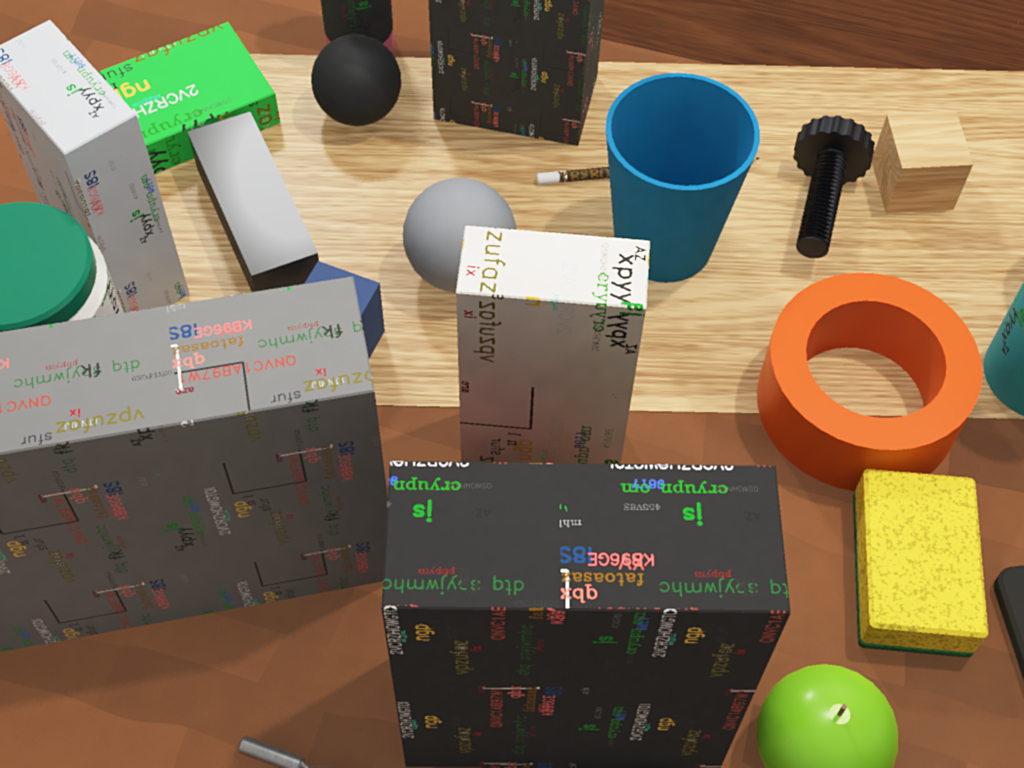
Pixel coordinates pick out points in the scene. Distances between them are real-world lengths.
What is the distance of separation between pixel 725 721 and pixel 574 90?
16.03 inches

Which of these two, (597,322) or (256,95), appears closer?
(597,322)

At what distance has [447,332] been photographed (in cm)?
85.6

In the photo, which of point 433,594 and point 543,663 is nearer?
point 433,594

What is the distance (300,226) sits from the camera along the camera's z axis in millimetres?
852

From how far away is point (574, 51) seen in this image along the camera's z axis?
2.828 ft

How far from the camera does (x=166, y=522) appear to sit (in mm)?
669

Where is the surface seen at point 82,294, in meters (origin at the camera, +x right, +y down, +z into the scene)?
(-0.209, -0.044, 0.712)

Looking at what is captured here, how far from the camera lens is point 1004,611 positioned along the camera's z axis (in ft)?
2.501

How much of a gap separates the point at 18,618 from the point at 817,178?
20.32 inches

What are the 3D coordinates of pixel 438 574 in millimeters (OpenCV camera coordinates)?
(-28, 73, 559)

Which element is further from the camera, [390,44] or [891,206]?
[390,44]

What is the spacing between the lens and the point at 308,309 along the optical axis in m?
0.632

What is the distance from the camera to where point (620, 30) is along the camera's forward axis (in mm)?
1924

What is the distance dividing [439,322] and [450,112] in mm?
155

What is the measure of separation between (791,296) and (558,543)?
1.179 feet

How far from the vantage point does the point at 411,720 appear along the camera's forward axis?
661 mm
